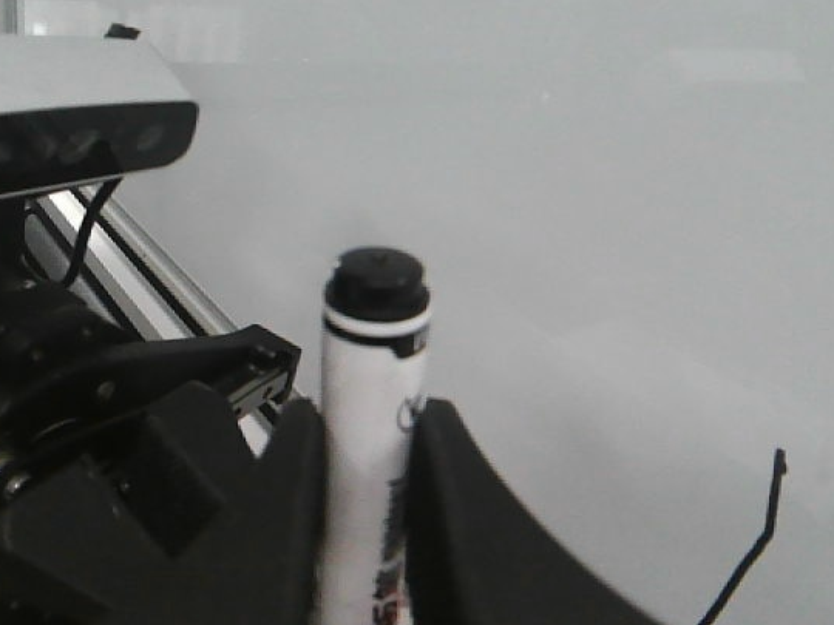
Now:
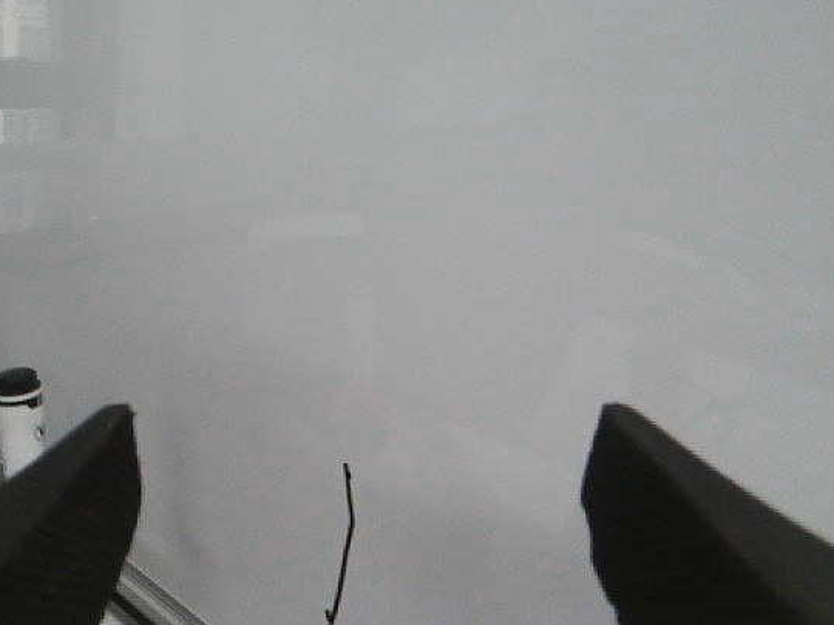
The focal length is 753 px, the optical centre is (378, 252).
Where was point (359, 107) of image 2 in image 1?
out of view
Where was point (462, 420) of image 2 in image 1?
out of view
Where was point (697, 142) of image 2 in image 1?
out of view
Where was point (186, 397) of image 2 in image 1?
[488, 294]
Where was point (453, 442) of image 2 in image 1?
out of view
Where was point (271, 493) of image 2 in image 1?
[603, 446]
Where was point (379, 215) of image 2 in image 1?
out of view
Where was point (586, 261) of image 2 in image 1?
out of view
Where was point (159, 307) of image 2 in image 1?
[470, 171]
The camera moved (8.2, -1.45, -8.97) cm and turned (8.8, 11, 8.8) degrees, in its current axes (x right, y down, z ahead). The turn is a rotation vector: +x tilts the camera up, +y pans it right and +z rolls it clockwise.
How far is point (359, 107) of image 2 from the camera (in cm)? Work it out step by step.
In image 1: out of view, so can't triangulate
Depth ≈ 26.8 cm
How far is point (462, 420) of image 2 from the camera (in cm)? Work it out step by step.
In image 1: out of view, so can't triangulate
Depth ≈ 26.3 cm
